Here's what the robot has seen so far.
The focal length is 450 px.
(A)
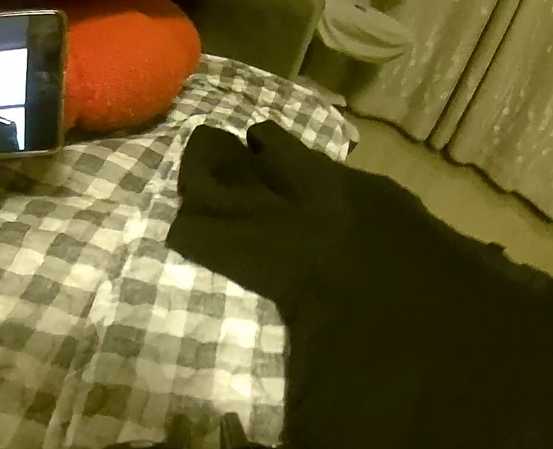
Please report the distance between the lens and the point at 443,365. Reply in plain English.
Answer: It's about 24.4 cm away.
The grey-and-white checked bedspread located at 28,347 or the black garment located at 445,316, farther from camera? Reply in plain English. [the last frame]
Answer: The black garment sits farther back.
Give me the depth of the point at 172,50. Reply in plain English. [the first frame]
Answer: That's 35.4 cm.
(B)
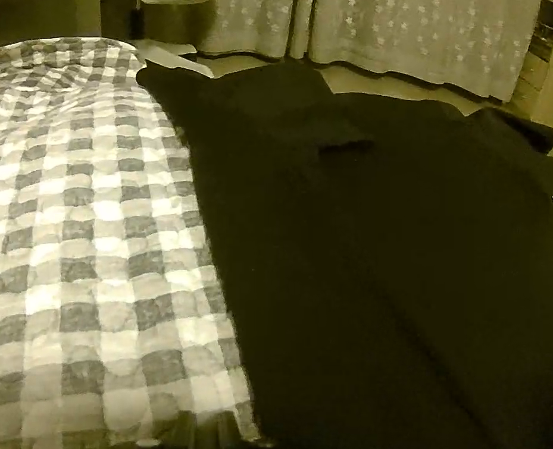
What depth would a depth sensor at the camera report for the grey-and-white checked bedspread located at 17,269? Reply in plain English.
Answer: I'd say 19.6 cm.
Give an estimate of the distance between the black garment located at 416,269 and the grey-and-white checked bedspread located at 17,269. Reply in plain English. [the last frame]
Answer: About 21.6 cm.
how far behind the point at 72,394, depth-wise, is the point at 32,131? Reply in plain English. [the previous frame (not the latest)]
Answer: The point at 32,131 sits 3.7 cm further back.
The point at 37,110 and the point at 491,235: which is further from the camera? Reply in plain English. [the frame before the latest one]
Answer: The point at 491,235 is the more distant one.
